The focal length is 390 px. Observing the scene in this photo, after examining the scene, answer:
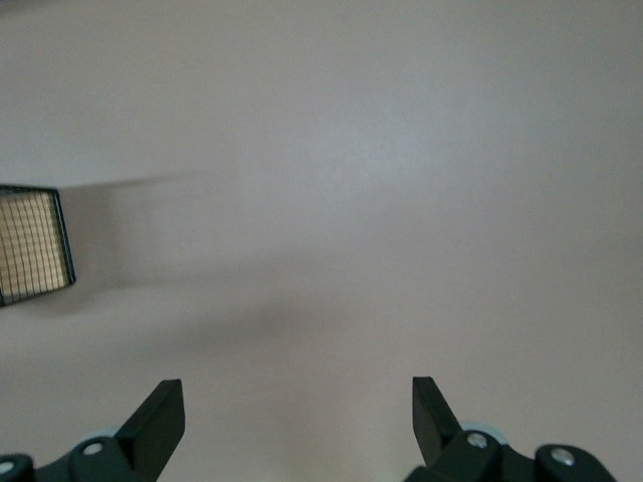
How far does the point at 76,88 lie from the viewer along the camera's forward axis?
603 millimetres

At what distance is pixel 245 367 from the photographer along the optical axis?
0.653 metres

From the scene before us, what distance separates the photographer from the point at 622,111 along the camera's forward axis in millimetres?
604

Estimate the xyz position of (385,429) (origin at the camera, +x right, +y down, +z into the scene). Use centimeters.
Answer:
(10.5, 32.2, 66.6)

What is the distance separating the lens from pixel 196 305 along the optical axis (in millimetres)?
642

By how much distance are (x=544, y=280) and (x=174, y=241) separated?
608mm

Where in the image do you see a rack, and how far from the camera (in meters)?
(35,244), 0.603 meters

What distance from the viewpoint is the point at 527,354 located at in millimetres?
650

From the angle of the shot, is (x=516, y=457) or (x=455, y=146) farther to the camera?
(x=455, y=146)

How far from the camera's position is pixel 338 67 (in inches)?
23.55

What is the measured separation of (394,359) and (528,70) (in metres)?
0.508

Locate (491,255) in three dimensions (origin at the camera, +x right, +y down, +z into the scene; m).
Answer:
(0.273, 0.021, 0.631)

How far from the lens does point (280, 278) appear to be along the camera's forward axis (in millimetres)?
636

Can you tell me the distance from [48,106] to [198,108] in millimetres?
237

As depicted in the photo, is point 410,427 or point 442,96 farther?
point 410,427

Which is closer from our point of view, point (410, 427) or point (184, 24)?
point (184, 24)

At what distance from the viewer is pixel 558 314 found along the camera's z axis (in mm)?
642

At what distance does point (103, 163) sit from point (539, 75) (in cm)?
69.8
